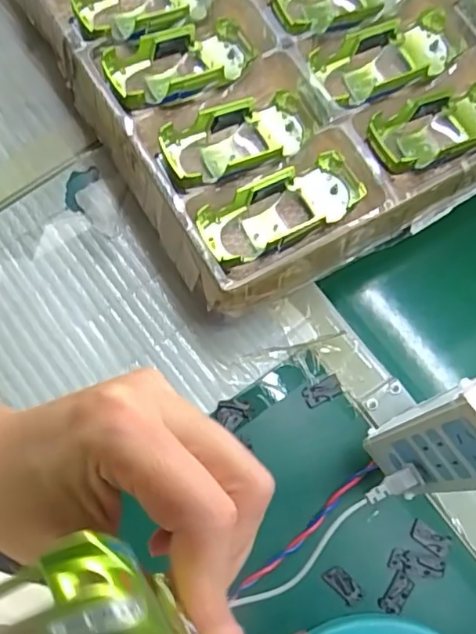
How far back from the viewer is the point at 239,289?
0.432m

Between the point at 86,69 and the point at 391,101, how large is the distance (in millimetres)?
259

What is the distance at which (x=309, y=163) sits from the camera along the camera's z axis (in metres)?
0.492

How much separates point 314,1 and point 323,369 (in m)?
0.329

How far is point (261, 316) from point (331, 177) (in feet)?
0.429

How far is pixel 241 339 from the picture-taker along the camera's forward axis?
52.1 centimetres

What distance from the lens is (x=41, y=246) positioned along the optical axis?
0.534 m

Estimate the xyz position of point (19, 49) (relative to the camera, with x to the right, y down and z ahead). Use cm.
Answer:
(-22.9, -27.0, 62.1)

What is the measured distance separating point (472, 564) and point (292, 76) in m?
0.453

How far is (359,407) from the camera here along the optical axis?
0.501 metres

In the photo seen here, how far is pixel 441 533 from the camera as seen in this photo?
465mm

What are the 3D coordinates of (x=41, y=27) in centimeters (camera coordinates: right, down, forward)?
(-17.8, -25.3, 54.1)

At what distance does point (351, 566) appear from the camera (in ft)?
1.495

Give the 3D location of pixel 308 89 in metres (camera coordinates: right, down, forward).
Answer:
(0.058, -0.189, 0.528)

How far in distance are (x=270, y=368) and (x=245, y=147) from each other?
0.629 ft

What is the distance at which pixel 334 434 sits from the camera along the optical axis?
490 millimetres

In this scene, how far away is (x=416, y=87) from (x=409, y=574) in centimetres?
40.9

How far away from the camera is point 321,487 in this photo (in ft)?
1.557
